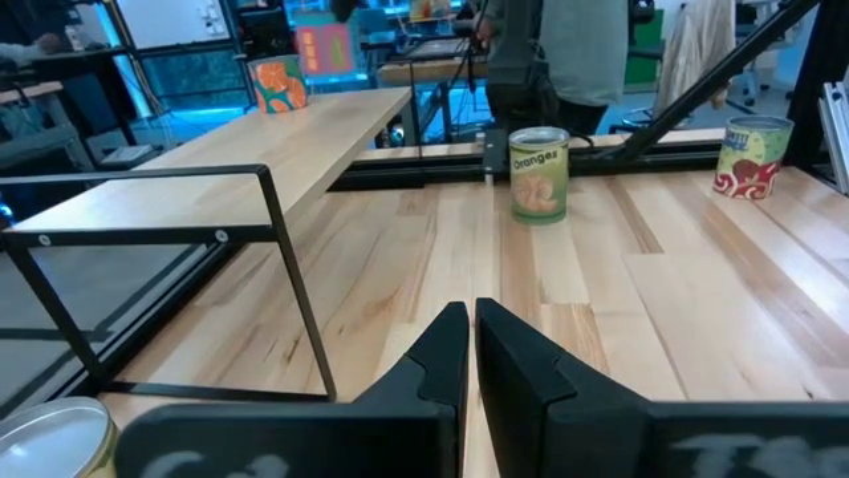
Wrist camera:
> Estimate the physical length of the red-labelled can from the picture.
95 millimetres
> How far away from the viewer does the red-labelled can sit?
489 millimetres
